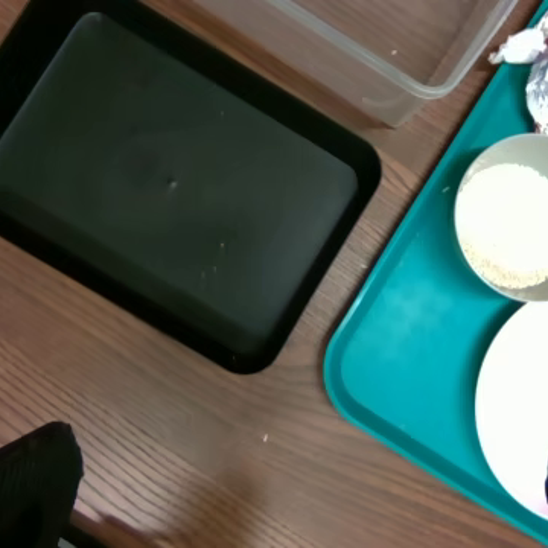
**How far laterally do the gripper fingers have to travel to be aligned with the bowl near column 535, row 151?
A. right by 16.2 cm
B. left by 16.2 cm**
A. right by 16.2 cm

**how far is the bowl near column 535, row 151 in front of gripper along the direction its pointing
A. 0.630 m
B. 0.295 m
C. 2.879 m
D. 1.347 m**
B. 0.295 m

